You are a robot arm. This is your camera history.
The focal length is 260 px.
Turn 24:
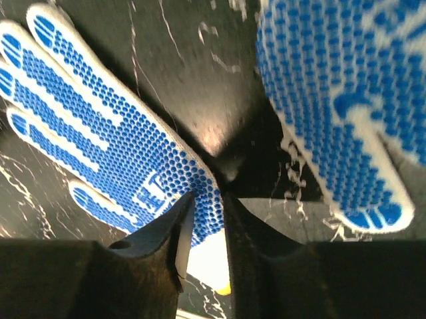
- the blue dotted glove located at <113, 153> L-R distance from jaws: left by 6 cm
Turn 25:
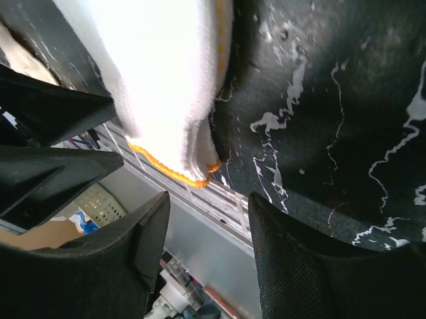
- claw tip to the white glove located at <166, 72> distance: 7 cm
